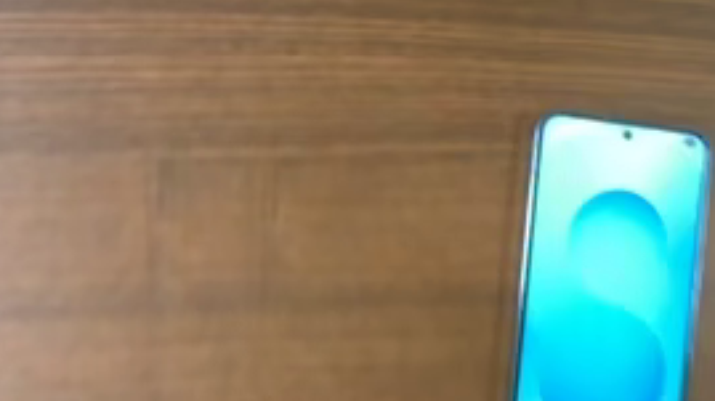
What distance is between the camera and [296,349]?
307mm

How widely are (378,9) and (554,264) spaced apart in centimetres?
11.0

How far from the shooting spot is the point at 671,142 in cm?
31.4

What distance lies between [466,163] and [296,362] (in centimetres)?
9.3

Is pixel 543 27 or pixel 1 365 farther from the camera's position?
pixel 543 27

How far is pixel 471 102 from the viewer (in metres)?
0.316

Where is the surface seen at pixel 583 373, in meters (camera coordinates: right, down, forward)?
(0.084, 0.064, 0.310)

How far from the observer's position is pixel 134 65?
30.4 cm

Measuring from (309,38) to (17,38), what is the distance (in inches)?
3.50

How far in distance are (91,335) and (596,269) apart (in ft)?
0.572

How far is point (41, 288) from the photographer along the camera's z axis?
0.982 ft

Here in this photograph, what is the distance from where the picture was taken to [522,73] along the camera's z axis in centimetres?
31.8

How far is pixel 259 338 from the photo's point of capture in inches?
12.04

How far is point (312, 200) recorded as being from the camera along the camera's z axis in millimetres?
309

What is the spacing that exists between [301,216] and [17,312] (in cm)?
9.3

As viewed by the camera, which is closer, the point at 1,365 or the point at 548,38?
the point at 1,365

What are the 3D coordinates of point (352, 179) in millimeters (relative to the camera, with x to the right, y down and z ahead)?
(-1, -7, 310)

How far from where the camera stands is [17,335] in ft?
0.978

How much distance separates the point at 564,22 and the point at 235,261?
147mm

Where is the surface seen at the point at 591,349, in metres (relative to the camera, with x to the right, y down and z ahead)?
(0.087, 0.055, 0.310)
